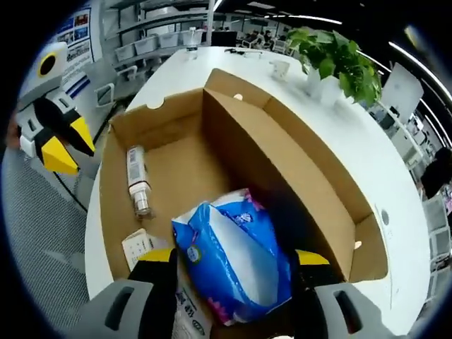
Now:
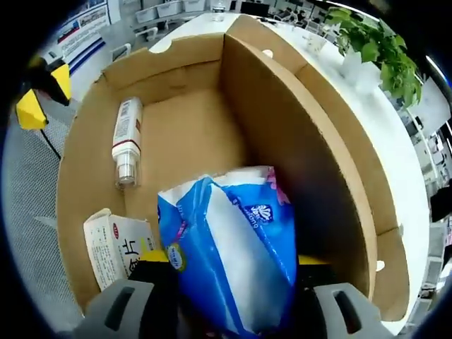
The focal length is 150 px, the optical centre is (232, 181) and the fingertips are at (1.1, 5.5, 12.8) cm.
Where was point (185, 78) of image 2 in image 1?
[176, 127]
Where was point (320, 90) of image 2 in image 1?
[285, 118]
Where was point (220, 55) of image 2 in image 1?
[201, 106]
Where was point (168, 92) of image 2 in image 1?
[163, 139]
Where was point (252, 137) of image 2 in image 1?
[233, 168]
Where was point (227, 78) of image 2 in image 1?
[207, 123]
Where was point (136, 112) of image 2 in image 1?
[142, 158]
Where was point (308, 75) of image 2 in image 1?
[274, 106]
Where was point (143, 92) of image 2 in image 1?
[143, 140]
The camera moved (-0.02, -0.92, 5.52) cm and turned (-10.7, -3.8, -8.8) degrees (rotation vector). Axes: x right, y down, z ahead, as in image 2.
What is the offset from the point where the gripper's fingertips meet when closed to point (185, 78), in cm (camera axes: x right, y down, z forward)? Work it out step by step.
In image 1: (176, 127)
Lens distortion: too large to triangulate
Depth ≈ 15.5 cm
Right of the camera ≈ -6.2 cm
Down from the camera ≈ -13.5 cm
From the fingertips = (right, down, depth) − fingertips = (-6.2, -13.5, 15.5) − (1.1, 5.5, 12.8) = (-7.3, -19.0, 2.7) cm
Would the fingertips close on that exact spot? no
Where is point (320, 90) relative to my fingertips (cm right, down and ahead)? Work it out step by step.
In image 1: (285, 118)
Lens distortion: too large to triangulate
Depth ≈ 17.2 cm
Right of the camera ≈ 13.8 cm
Down from the camera ≈ -14.4 cm
From the fingertips = (right, down, depth) − fingertips = (13.8, -14.4, 17.2) − (1.1, 5.5, 12.8) = (12.7, -19.9, 4.4) cm
Would the fingertips close on that exact spot? no
